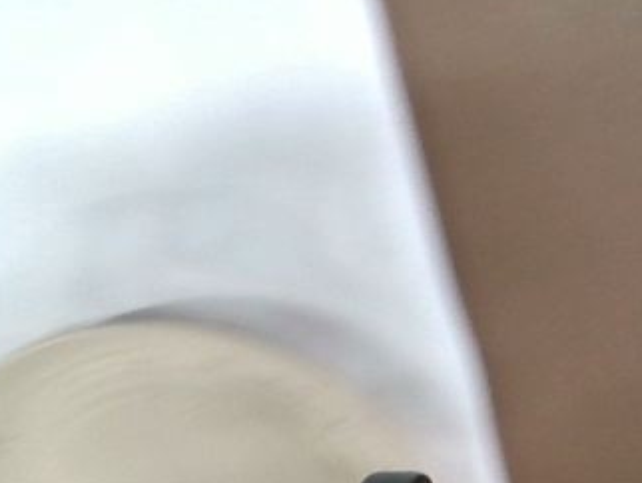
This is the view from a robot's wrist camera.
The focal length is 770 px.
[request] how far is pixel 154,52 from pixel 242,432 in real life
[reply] 14.8 centimeters
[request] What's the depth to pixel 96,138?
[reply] 30.8 centimeters
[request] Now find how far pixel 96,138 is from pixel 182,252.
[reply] 5.2 centimeters
